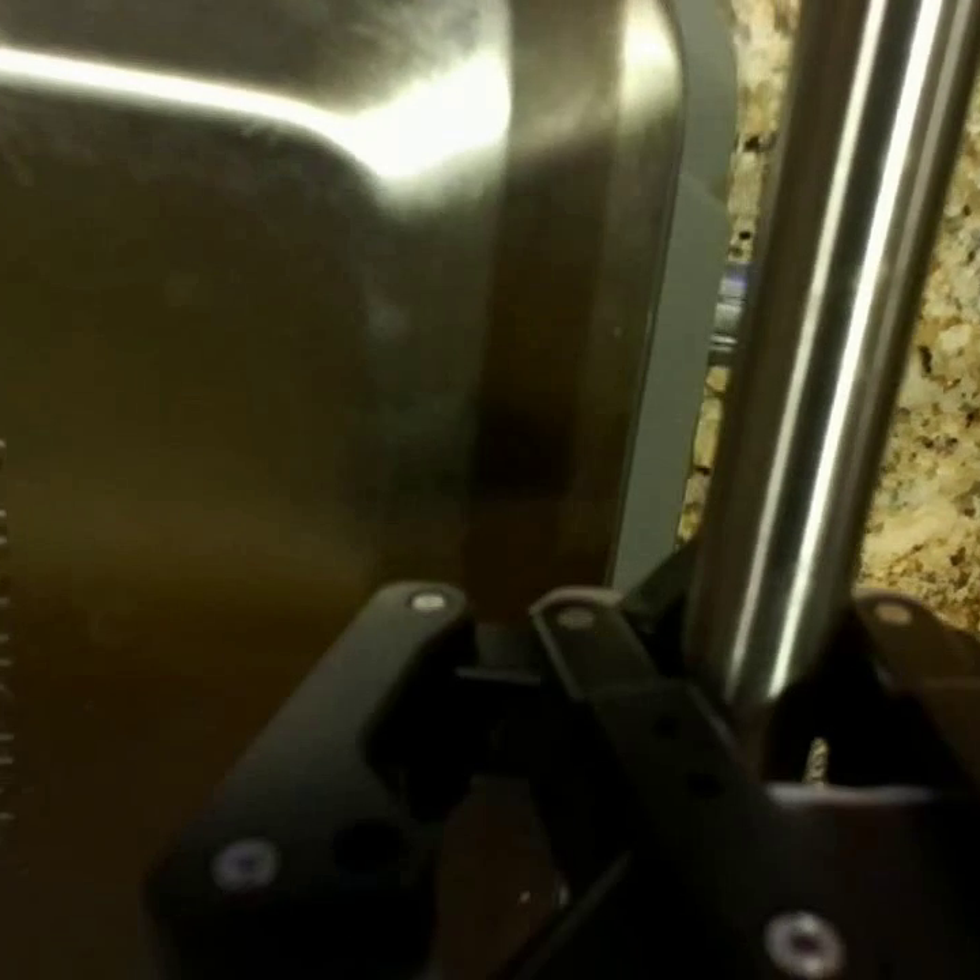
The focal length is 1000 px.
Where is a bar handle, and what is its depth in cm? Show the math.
Location: (837, 313)
Edge pixels: (740, 349), (897, 379)
Apparent span = √((897 − 740)² + (379 − 349)²) = 160 px
True span ≈ 1.8 cm
Depth = focal length × true span / apparent span = 1000 × 1.8 / 160 = 11.2 cm
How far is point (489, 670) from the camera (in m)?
0.113
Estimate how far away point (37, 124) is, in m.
0.144
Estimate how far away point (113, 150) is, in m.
0.147
